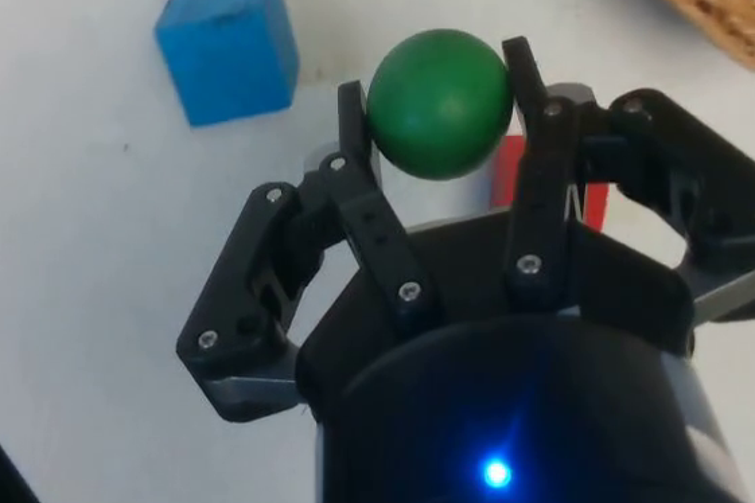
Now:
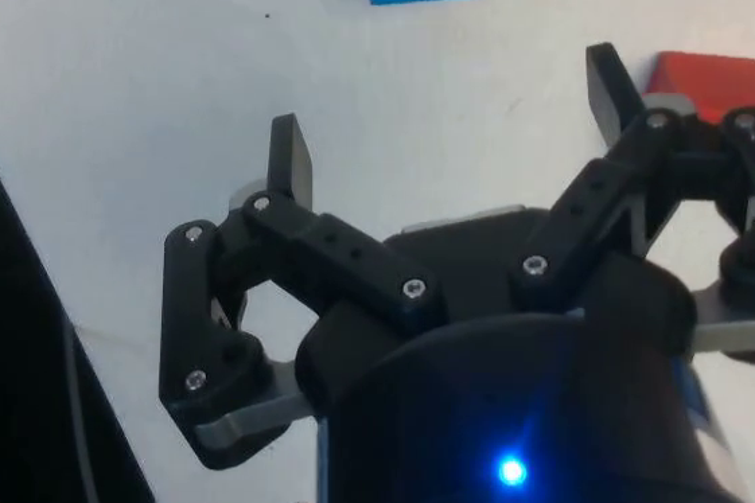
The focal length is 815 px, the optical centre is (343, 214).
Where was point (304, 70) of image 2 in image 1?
[174, 191]
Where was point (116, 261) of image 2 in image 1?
[39, 393]
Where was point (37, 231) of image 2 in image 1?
out of view
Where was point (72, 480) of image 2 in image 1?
out of view
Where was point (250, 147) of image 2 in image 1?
[141, 268]
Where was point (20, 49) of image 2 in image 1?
out of view
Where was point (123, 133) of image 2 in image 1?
[20, 269]
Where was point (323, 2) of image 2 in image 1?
[176, 128]
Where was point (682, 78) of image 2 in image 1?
[514, 162]
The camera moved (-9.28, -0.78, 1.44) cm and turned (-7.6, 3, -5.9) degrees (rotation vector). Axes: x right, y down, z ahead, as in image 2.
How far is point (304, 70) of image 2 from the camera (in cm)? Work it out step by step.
In image 1: (174, 191)
Lens distortion: small
Without the rotation = (174, 191) rotated by (7.6, -3, 5.9) degrees = (135, 61)
Disparity in x = 135 - 304 = -169 px
Pixels from centre = 135 - 343 = -208 px
Depth = (focal length × move right - pixels from centre × move ahead) / disparity = (815 × (-9.28) - (-208) × 1.44) / (-169) = (-7563.2 - (-299.52)) / (-169) = -7263.68 / (-169) = 43.0 cm
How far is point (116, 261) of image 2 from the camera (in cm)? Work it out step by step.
In image 1: (39, 393)
Lens distortion: small
Without the rotation = (39, 393) rotated by (7.6, -3, 5.9) degrees = (-16, 251)
Disparity in x = -16 - 116 = -132 px
Pixels from centre = -16 - 343 = -359 px
Depth = (focal length × move right - pixels from centre × move ahead) / disparity = (815 × (-9.28) - (-359) × 1.44) / (-132) = (-7563.2 - (-516.96)) / (-132) = -7046.24 / (-132) = 53.4 cm
